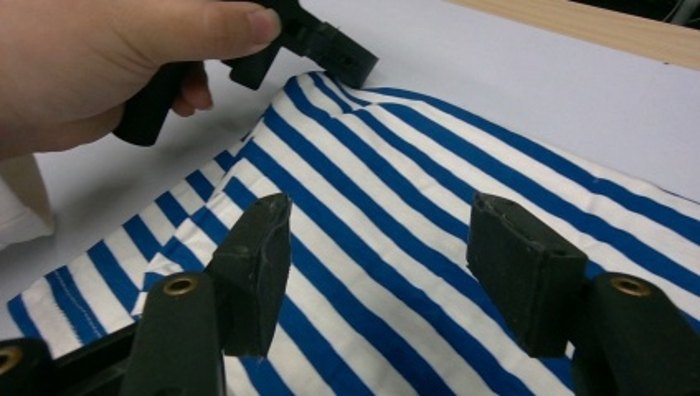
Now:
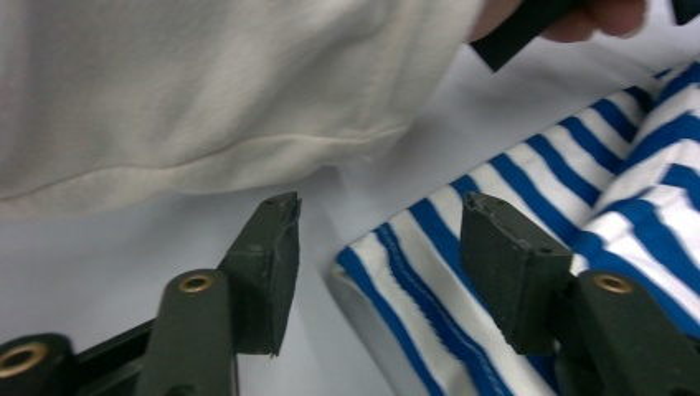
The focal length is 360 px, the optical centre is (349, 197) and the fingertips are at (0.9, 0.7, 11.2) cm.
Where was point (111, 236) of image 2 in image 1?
out of view
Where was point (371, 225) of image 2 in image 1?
[50, 270]
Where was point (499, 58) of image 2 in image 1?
[149, 136]
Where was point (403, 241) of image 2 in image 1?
[76, 276]
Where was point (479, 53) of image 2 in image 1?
[123, 139]
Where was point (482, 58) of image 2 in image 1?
[129, 142]
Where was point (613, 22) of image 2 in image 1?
[196, 103]
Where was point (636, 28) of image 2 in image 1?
[210, 105]
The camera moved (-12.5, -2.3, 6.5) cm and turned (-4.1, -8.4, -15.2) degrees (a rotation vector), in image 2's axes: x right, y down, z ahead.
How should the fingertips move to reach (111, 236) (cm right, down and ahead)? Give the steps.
Match in image 1: out of view, so can't triangulate
Depth by eye ~ 13.1 cm
Right of the camera = (x - centre x) * depth / focal length = (111 - 349) * 13.1 / 360 = -8.7 cm
Down from the camera = (y - centre y) * depth / focal length = (236 - 197) * 13.1 / 360 = 1.4 cm
Offset = (right, down, depth) - fingertips = (-8.7, 1.4, 13.1) - (0.9, 0.7, 11.2) = (-9.6, 0.7, 1.9) cm
Between the fingers? no
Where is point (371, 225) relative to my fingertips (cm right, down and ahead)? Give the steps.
Match in image 1: (50, 270)
Lens distortion: small
With the camera's turn undone = (50, 270) rotated by (4.1, 8.4, 15.2) degrees = (126, 172)
Shift in x = 126 - 371 = -245 px
Pixels from centre = 126 - 349 = -223 px
Depth = (focal length * move right - pixels from centre * move ahead) / shift = (360 * (-12.5) - (-223) * 6.5) / (-245) = (-4500 - (-1449.5)) / (-245) = -3050.5 / (-245) = 12.5 cm
Right of the camera = (x - centre x) * depth / focal length = (371 - 349) * 12.5 / 360 = 0.8 cm
Down from the camera = (y - centre y) * depth / focal length = (225 - 197) * 12.5 / 360 = 1.0 cm
Offset = (right, down, depth) - fingertips = (0.8, 1.0, 12.5) - (0.9, 0.7, 11.2) = (-0.1, 0.3, 1.3) cm
Between the fingers? maybe
